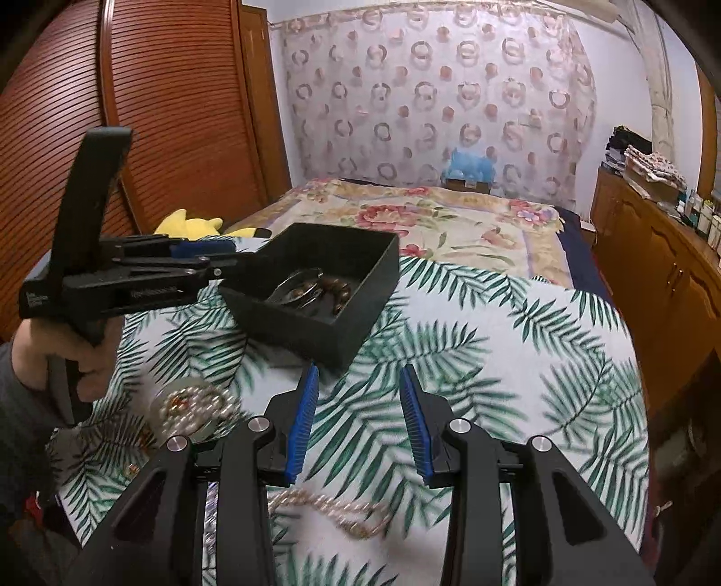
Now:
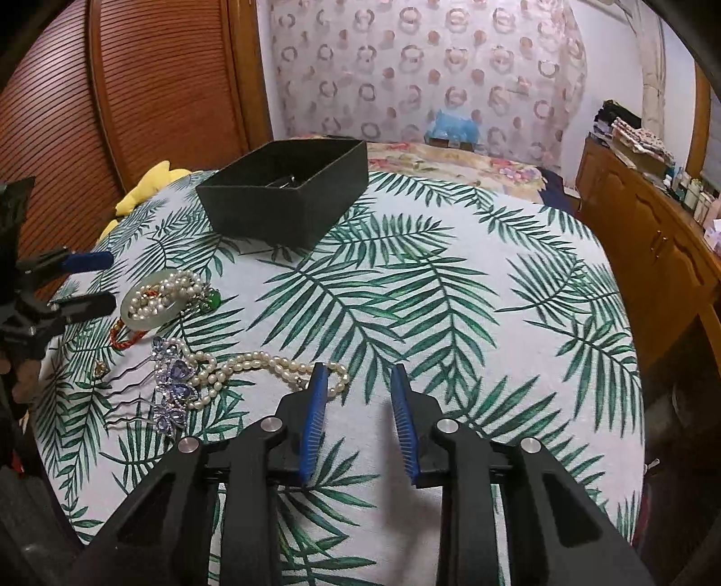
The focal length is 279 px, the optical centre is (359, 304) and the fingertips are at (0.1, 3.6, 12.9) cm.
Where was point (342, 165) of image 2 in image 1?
[376, 274]
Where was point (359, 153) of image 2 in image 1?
[392, 253]
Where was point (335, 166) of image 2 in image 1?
[369, 278]
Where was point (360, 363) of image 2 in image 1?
[399, 503]
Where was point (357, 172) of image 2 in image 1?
[389, 272]
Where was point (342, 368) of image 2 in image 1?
[382, 508]
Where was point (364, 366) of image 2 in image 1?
[402, 505]
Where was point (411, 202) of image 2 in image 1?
[445, 303]
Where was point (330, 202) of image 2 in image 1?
[363, 317]
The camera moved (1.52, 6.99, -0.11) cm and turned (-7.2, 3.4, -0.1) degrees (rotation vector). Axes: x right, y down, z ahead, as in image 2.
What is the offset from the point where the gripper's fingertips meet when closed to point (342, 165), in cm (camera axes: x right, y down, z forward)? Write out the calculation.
Same point in image 1: (376, 274)
Lens distortion: too large to triangulate
Depth by eye ≈ 22.2 cm
Right of the camera ≈ -1.5 cm
Down from the camera ≈ -12.1 cm
Offset = (right, down, depth) − fingertips = (-1.5, -12.1, 22.2) − (0.1, 3.6, 12.9) = (-1.6, -15.7, 9.3) cm
Is that point where the fingertips would close? no
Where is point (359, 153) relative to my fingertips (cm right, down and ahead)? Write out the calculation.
Same point in image 1: (392, 253)
Lens distortion: too large to triangulate
Depth by eye ≈ 24.2 cm
Right of the camera ≈ 0.0 cm
Down from the camera ≈ -14.6 cm
Offset = (right, down, depth) − fingertips = (0.0, -14.6, 24.2) − (0.1, 3.6, 12.9) = (-0.1, -18.2, 11.3) cm
Is that point where the fingertips would close? no
